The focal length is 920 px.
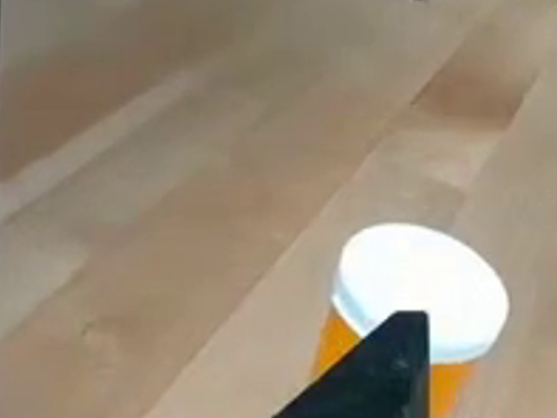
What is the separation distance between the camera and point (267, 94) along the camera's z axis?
1.411 feet

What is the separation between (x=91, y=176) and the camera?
352 mm

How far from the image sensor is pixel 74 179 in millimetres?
348

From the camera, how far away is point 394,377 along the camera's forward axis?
8.5cm

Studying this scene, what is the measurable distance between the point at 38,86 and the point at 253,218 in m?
0.110

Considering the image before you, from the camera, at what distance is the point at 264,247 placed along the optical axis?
1.123 feet

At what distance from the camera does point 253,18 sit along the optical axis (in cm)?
48.8

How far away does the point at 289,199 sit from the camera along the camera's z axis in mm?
369

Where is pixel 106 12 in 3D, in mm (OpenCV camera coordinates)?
(-80, -94, 455)

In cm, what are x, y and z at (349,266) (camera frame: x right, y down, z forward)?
(1.9, 1.5, 23.4)

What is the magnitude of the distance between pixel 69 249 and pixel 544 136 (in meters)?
0.256

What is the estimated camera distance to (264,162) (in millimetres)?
385

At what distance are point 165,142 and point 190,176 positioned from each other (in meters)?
0.023

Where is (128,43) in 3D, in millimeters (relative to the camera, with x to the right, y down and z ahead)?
(-67, -76, 438)

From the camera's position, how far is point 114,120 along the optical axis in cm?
38.4
